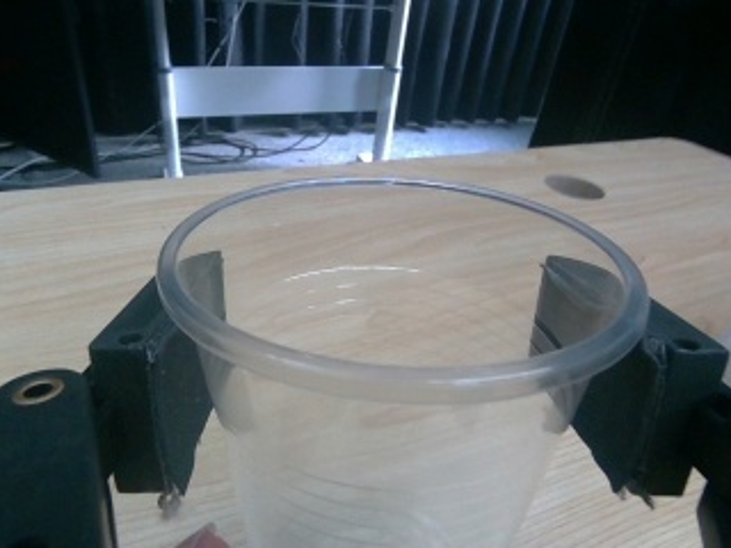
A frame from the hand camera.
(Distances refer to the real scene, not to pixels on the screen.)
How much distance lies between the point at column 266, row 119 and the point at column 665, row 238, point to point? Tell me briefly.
Looks like 2.00 m.

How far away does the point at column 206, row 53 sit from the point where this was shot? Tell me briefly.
Estimated at 1.75 m.

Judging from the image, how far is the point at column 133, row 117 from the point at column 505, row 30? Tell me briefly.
Best guess: 1.66 m.

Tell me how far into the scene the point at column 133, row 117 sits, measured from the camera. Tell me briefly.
1.88 m from the camera.

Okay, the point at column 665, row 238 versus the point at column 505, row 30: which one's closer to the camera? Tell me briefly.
Pretty sure it's the point at column 665, row 238.

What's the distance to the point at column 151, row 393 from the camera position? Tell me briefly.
Its depth is about 0.07 m.

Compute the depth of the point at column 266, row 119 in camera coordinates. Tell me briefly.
About 2.15 m from the camera.

